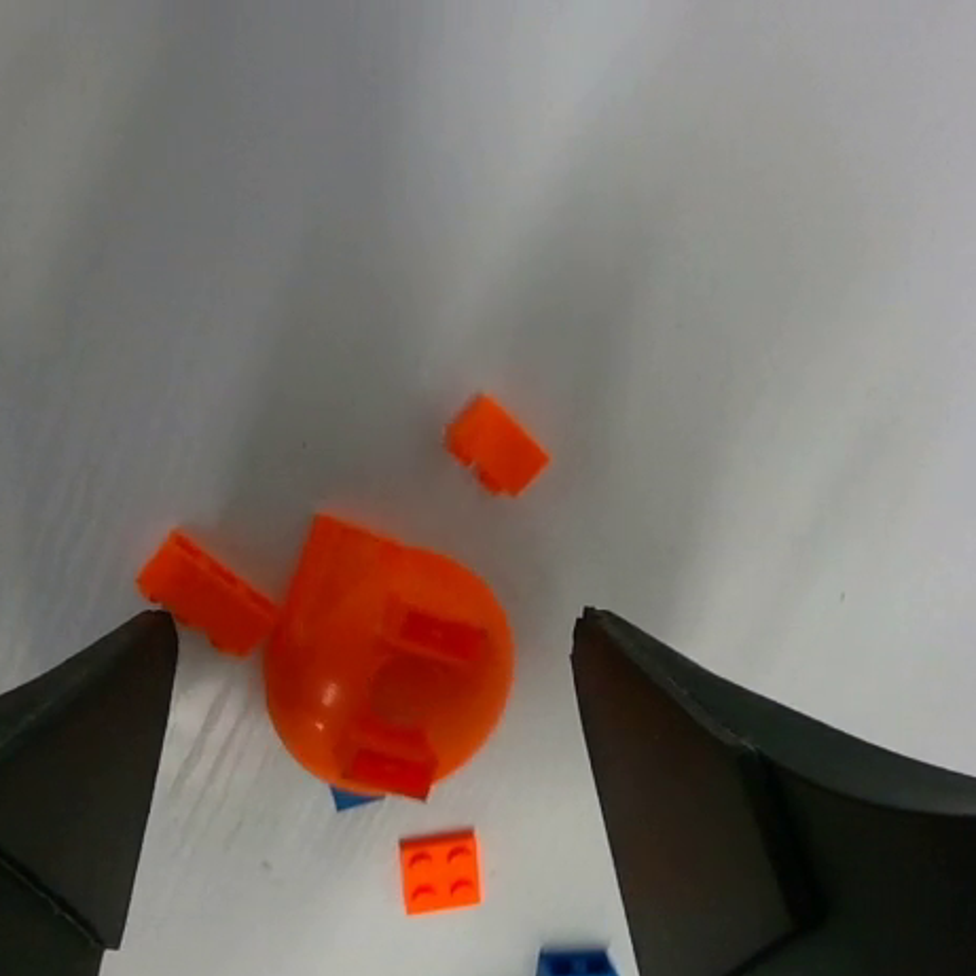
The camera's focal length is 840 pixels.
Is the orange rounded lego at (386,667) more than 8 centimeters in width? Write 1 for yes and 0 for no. 0
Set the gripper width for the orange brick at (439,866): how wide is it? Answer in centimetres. roughly 1.6 centimeters
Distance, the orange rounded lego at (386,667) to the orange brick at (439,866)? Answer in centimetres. roughly 5.4 centimeters
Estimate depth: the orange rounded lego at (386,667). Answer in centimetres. roughly 14.5 centimeters
